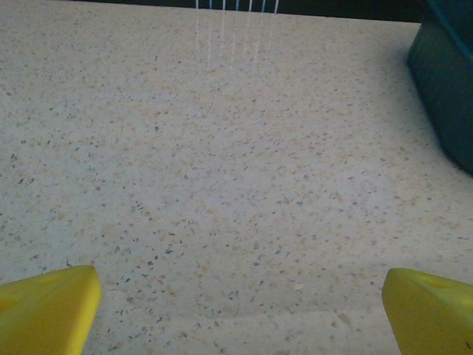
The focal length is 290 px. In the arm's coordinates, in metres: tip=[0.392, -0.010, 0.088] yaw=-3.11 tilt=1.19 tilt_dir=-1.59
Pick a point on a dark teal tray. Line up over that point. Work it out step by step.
Dark teal tray: pixel (440, 53)
Where the gripper would land: (225, 335)
Offset right in the picture: about 0.192 m
Offset up in the picture: about 0.231 m
Picture right, in the arm's axes = (cos(yaw), sin(yaw)) = (cos(-3.11), sin(-3.11)) = (-1.000, -0.032)
Picture up, in the arm's axes = (-sin(yaw), cos(yaw)) = (0.032, -1.000)
Move = offset right * picture right + offset up * picture up = 0.192 * (-1.000, -0.032) + 0.231 * (0.032, -1.000) = (-0.185, -0.237) m
Target = tip + move = (0.392, -0.010) + (-0.185, -0.237) = (0.207, -0.247) m
Length of the move = sqrt((-0.185)^2 + (-0.237)^2) = 0.301 m
Lined up already (within 0.02 m)? 0.301 >= 0.02, so no
